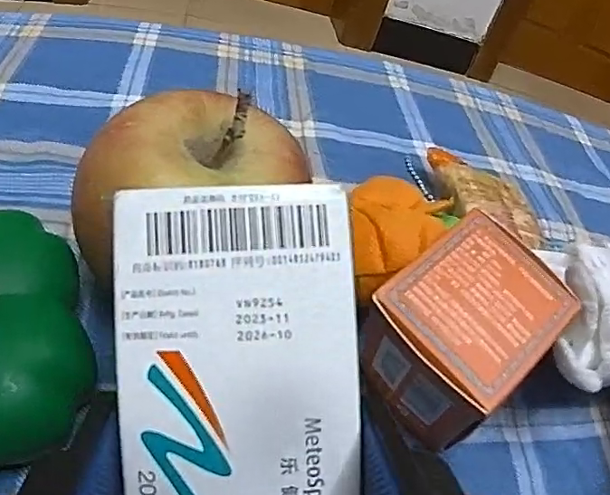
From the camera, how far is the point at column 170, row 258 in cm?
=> 10.8
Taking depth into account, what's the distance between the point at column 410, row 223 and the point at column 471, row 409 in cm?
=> 6.7
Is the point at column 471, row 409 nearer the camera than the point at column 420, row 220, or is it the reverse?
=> point at column 471, row 409
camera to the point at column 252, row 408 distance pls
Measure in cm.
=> 10.5
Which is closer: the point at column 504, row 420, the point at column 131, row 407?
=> point at column 131, row 407
